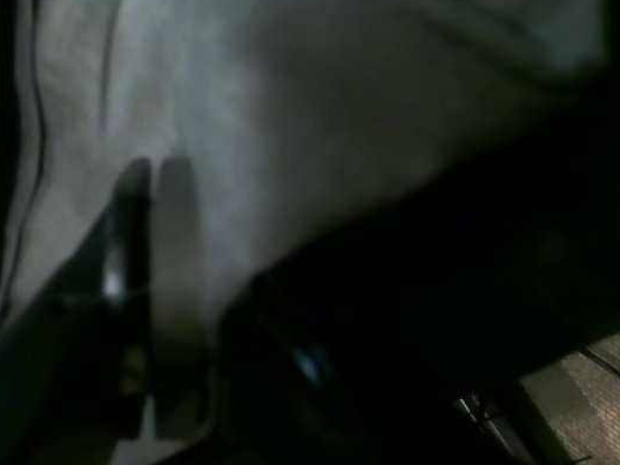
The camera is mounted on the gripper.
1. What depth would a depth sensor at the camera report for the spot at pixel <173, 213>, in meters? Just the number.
0.092
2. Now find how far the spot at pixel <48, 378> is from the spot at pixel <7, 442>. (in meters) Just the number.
0.010
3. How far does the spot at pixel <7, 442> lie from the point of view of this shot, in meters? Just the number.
0.058
